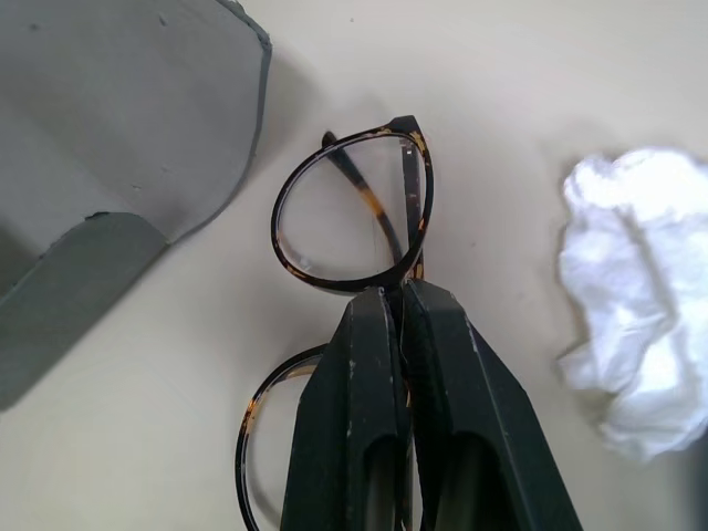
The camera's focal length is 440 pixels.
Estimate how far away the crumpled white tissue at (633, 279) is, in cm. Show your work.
Real size ≈ 10.4 cm
Edge pixels: (633, 151), (633, 458)
Apparent size = 458 − 151 = 307 px
Distance = focal length × real size / apparent size = 440 × 10.4 / 307 = 14.9 cm
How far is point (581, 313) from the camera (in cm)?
13.9
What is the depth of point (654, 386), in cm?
13.1
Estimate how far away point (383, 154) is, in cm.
14.5
